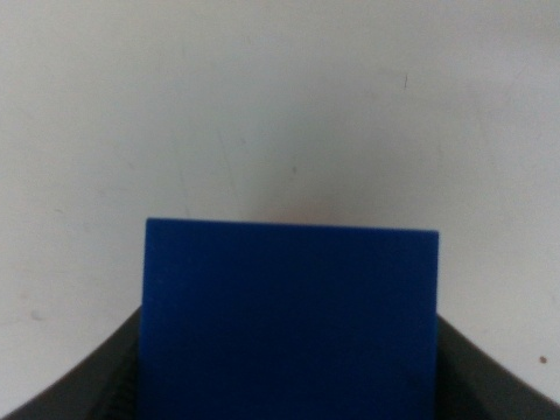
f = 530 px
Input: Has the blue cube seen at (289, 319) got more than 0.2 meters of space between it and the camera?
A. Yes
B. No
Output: B
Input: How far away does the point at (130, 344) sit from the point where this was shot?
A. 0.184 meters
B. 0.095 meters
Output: B
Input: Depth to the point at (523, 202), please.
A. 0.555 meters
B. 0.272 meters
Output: B
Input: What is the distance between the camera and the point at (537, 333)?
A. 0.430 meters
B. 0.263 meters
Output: B
